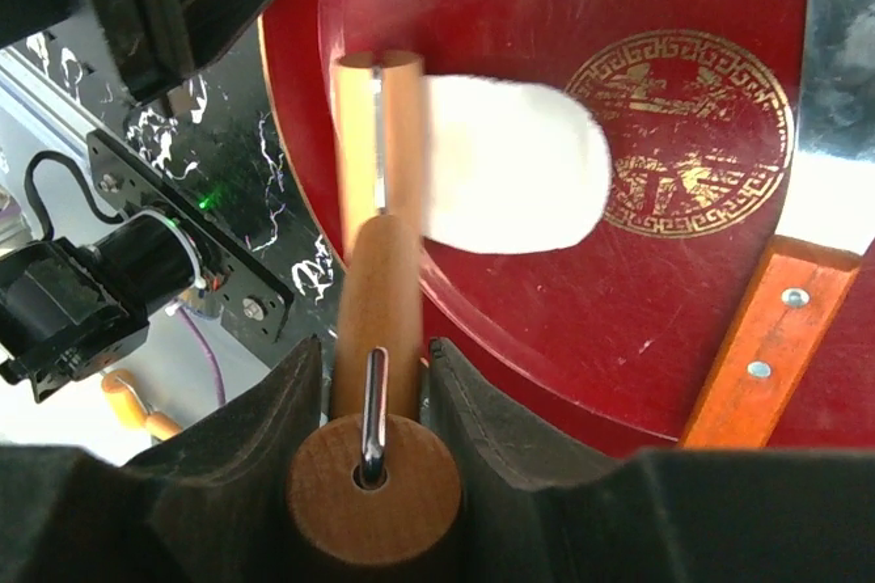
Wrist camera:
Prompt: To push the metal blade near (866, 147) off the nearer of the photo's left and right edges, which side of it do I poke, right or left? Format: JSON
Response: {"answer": "left"}

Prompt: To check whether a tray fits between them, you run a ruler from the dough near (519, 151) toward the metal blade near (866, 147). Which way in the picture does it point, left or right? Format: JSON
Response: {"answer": "right"}

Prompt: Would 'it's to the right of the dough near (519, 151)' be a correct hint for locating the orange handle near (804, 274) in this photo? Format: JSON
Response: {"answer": "yes"}

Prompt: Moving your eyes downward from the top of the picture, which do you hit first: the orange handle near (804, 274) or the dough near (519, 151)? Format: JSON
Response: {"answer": "the dough"}

